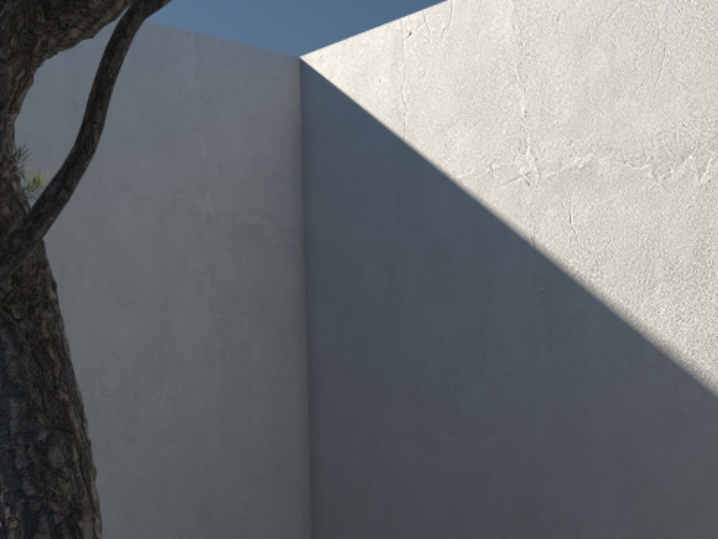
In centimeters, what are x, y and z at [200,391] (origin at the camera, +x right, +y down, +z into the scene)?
(-68, 52, 557)

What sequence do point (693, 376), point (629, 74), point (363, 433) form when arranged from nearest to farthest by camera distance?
point (693, 376), point (629, 74), point (363, 433)

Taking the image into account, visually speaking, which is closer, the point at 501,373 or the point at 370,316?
the point at 501,373

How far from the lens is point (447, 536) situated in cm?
533

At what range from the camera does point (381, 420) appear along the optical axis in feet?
18.6

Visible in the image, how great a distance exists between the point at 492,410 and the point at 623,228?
892 mm

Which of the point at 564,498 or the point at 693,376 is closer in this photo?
the point at 693,376

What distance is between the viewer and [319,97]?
6.11 metres

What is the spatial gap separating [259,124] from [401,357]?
1.28 meters

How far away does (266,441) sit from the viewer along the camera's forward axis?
5793 millimetres

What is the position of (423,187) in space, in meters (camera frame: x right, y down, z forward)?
(0.27, -0.34, 5.60)

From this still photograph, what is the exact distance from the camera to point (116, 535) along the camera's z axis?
5.17 meters

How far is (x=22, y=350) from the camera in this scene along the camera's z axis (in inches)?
69.4

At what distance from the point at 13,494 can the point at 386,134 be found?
4.22m

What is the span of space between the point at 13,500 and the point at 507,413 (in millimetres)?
3641

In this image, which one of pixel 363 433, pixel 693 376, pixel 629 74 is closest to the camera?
pixel 693 376

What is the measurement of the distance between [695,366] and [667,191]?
63 cm

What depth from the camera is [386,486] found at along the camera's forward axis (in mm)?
5601

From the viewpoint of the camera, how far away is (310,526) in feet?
19.4

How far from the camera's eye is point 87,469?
69.0 inches

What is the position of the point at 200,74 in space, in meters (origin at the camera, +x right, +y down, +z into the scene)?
(-0.70, -0.86, 5.80)

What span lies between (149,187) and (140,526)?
143 centimetres
